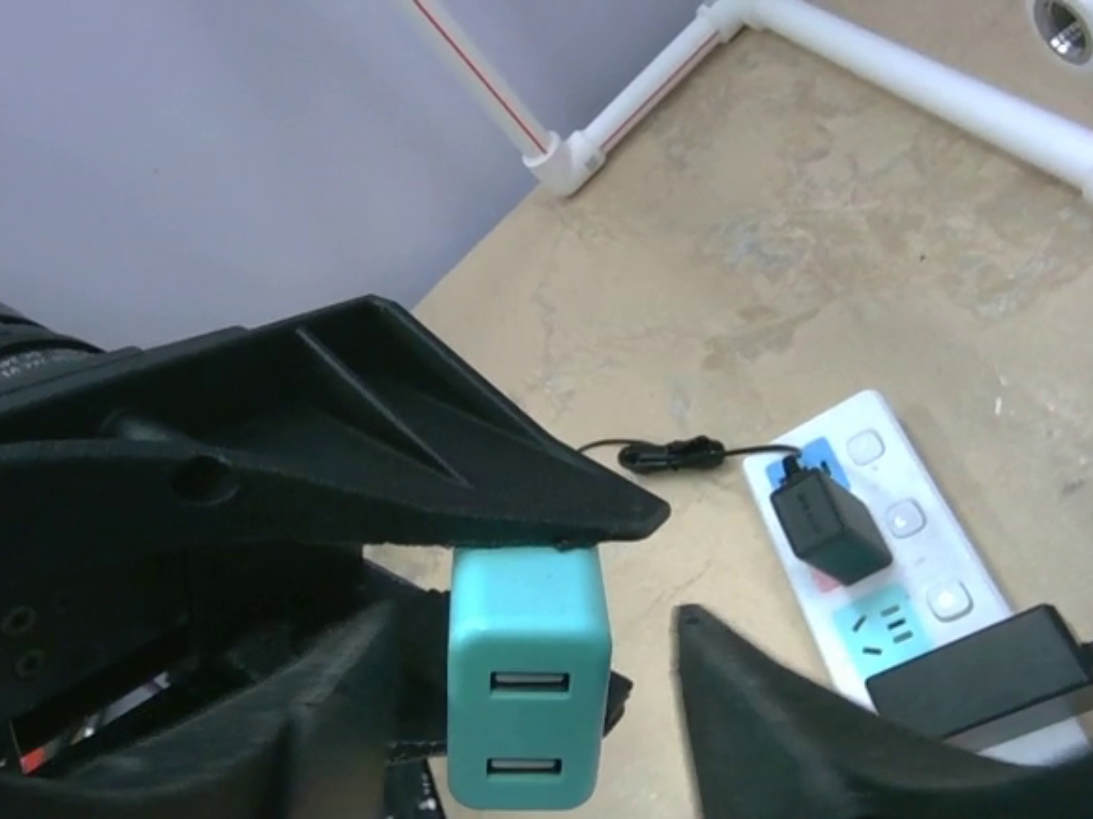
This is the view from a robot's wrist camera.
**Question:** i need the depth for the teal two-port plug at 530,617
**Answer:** 126 millimetres.

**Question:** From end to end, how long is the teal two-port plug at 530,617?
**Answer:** 43 millimetres.

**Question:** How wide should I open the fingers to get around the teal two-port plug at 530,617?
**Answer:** 25 millimetres.

